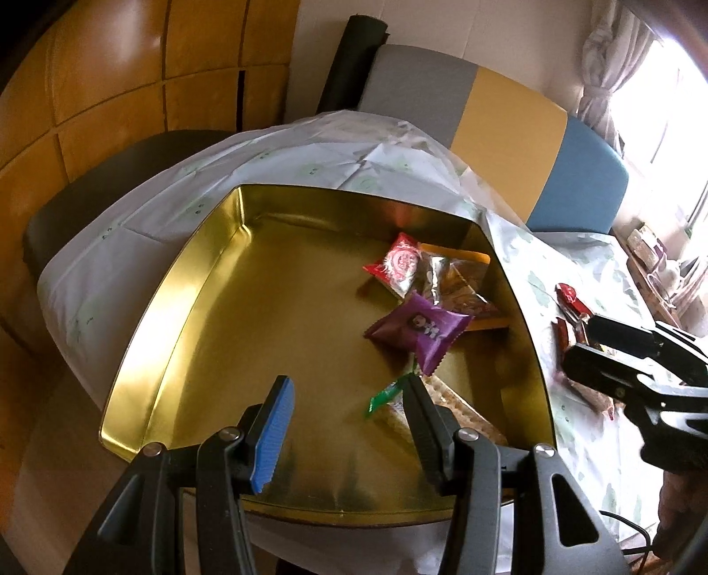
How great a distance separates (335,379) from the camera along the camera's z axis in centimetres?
19.4

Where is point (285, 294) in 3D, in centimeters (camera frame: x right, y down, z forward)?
(-5.4, -1.3, 23.5)

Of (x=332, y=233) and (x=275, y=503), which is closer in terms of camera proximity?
(x=275, y=503)

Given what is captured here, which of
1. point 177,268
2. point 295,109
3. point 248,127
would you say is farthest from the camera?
point 295,109

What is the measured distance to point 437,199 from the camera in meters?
0.406

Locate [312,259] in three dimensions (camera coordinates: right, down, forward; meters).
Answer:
(-0.035, -0.050, 0.268)

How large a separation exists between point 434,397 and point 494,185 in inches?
37.04

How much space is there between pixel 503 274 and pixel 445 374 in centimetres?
10.8

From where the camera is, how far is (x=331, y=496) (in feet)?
0.463

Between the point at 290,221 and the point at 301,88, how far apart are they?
127.8cm

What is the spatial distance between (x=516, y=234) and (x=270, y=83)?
1.253 meters

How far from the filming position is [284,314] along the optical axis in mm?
222

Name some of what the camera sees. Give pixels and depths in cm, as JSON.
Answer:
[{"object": "gold tin", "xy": [186, 282], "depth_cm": 19.4}]

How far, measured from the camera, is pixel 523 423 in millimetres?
163

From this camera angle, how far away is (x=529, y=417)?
0.158 m

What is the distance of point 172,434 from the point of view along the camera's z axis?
144 mm

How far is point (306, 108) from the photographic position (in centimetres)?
111.4

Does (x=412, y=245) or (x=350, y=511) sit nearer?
(x=350, y=511)
